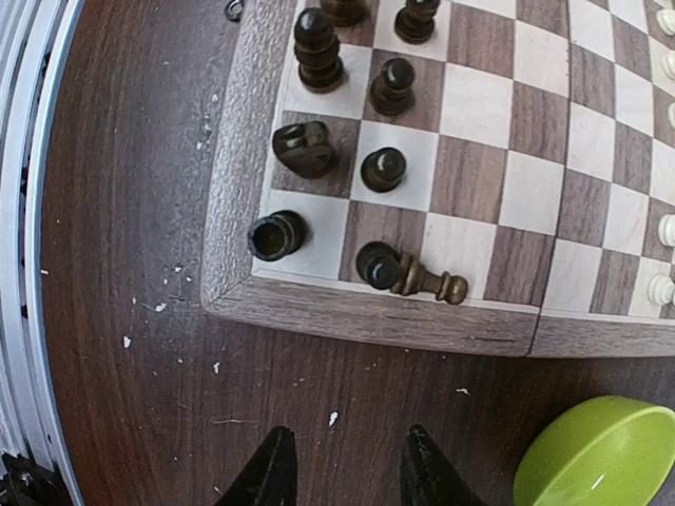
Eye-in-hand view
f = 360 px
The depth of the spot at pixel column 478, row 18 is 12 cm.
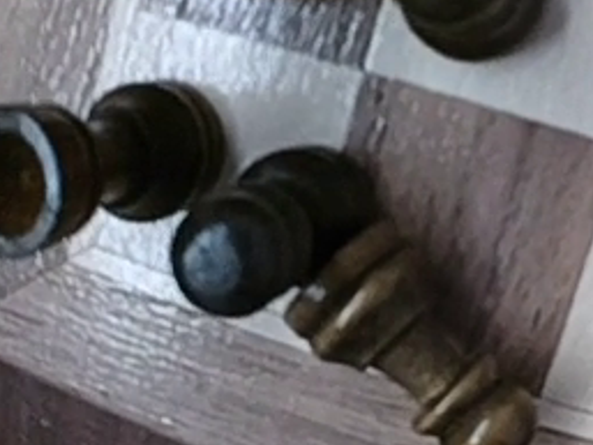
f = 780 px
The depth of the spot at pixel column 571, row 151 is 8 cm.
